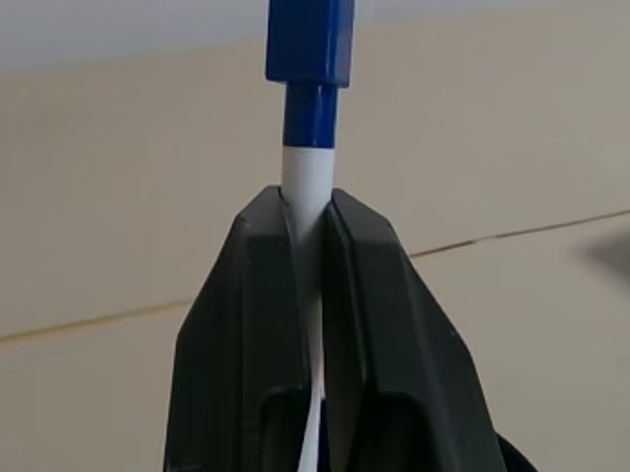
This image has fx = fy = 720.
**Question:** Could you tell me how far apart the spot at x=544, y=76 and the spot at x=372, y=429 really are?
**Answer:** The distance is about 73.6 cm.

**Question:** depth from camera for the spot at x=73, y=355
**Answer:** I'd say 39.1 cm.

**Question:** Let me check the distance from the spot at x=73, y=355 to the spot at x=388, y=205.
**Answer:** I'd say 24.4 cm.

